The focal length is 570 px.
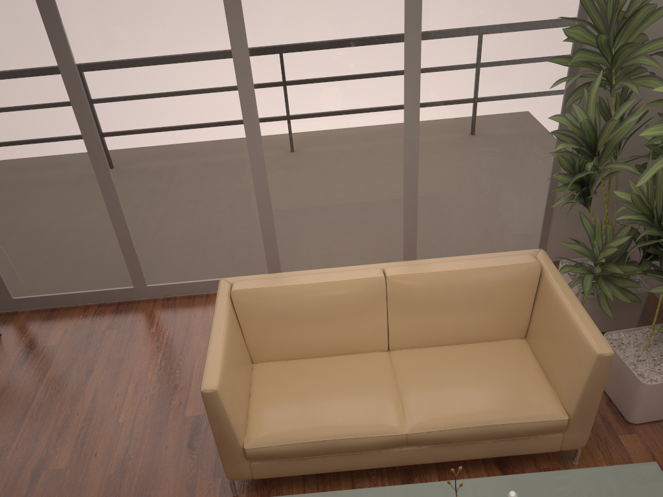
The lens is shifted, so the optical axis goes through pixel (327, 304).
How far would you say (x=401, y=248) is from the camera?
4.23 meters

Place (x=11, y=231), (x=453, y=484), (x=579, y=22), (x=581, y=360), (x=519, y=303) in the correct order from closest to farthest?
(x=453, y=484) < (x=581, y=360) < (x=519, y=303) < (x=579, y=22) < (x=11, y=231)

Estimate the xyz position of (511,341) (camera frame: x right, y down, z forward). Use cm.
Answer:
(101, 20, 312)

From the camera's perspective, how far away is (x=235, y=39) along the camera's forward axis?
3.31m

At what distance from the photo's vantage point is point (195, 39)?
3.31 m

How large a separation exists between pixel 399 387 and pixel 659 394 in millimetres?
1361

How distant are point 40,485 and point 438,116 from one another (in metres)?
3.18

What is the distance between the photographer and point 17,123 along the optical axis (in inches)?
139

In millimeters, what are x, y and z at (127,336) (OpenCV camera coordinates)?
(-1414, 232, 4038)

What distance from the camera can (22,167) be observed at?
12.2ft

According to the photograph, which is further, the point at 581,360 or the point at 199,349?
the point at 199,349

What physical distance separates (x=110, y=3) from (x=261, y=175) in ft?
4.23

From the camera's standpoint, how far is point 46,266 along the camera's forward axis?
4.16m

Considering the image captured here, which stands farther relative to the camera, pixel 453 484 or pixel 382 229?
pixel 382 229

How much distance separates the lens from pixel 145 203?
391cm

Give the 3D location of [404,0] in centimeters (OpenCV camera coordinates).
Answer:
(44, -172, 324)

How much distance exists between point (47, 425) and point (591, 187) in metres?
3.54

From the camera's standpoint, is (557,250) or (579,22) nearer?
(579,22)

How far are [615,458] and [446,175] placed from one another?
6.71 ft

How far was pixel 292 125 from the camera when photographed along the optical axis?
3.64 meters

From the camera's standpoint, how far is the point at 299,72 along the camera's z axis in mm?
3451

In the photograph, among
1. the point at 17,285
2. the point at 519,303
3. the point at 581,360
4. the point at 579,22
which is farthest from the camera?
the point at 17,285

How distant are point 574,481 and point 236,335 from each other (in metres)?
1.66
